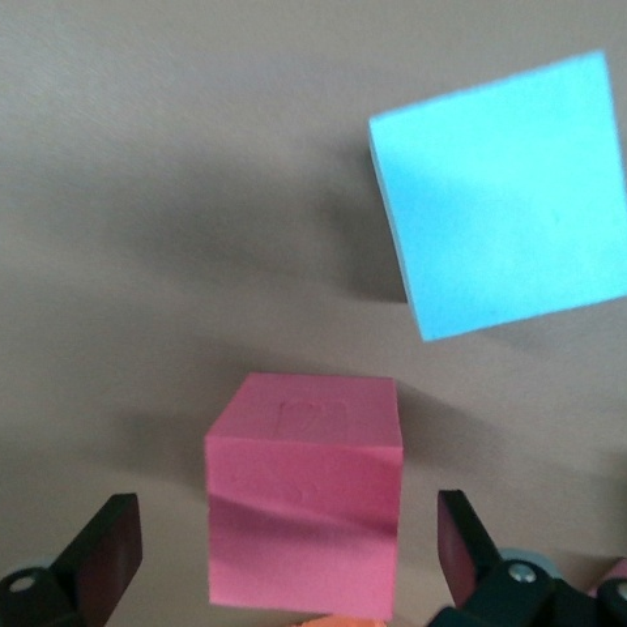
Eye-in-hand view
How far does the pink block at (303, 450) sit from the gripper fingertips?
It's 3.4 cm.

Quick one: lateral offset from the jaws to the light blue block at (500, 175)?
Something like 5.5 cm to the right.

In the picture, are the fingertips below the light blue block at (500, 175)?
Yes.

